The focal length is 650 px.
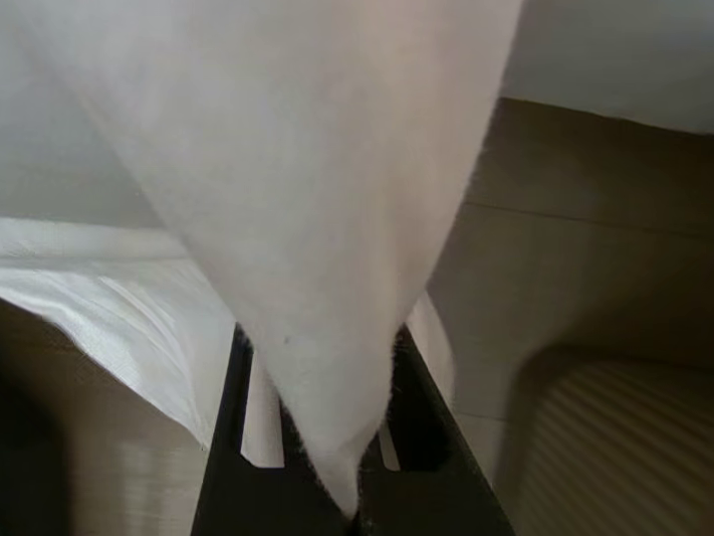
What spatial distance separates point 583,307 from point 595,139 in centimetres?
15.5

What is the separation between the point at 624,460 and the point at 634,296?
0.834ft

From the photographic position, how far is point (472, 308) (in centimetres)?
64.7

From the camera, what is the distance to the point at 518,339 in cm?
64.8

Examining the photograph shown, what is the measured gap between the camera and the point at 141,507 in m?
0.629

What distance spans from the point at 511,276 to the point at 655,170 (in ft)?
0.522

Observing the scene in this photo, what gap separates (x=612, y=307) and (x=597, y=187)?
113 millimetres

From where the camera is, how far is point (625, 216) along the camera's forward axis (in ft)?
2.121

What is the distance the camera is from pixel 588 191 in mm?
643

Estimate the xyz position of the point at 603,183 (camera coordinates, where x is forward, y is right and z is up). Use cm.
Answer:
(64.3, 22.4, 7.7)

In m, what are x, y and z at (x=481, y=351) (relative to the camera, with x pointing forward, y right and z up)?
(0.652, 0.118, -0.082)

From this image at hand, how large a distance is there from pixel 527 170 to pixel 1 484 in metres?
0.530

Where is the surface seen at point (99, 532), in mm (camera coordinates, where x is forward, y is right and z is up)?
(630, -265, -273)

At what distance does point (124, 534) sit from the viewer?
0.633 m

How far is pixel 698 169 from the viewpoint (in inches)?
25.41

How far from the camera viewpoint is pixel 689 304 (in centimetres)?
64.4

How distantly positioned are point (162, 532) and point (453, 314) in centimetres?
36.7

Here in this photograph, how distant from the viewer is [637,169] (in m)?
0.643
